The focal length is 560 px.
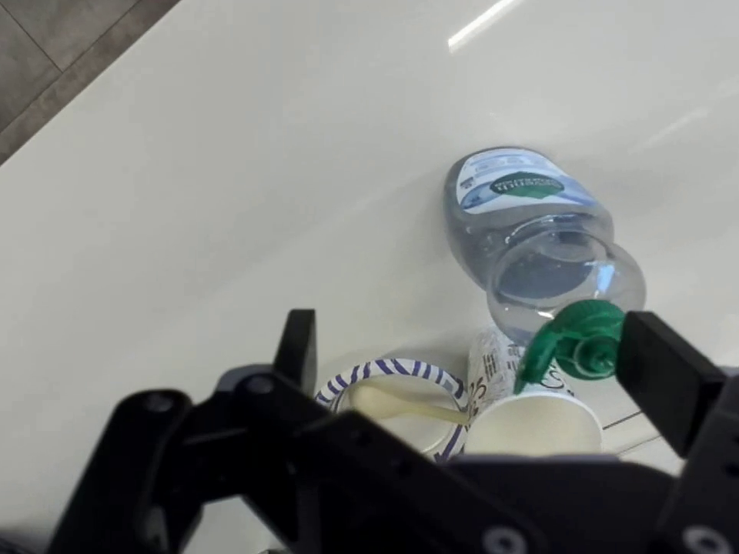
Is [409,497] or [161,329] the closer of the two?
[409,497]

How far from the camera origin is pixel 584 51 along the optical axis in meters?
0.364

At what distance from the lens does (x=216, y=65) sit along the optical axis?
371 mm

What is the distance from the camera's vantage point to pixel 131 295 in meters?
0.447

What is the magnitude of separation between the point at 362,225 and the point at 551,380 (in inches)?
6.65

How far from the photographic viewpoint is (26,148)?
15.64 inches

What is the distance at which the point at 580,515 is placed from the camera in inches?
3.30

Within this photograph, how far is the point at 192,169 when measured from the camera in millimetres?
402

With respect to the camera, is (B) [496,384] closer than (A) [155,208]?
Yes

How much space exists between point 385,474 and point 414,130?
0.332m

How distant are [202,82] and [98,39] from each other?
1.038m

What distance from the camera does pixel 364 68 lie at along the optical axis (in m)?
0.370

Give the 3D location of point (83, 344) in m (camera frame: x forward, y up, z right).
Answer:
(0.468, -0.056, -0.239)

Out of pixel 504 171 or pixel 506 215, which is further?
pixel 504 171

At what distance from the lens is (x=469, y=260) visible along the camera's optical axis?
0.965 ft

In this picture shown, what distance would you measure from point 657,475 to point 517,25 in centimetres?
33.0

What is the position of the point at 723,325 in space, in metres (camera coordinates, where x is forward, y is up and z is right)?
(0.447, -0.038, 0.278)

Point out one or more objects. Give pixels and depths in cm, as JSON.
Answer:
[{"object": "shallow bowl", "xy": [394, 367], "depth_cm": 43.0}, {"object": "flipped-open green cap", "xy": [587, 318], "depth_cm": 20.0}]
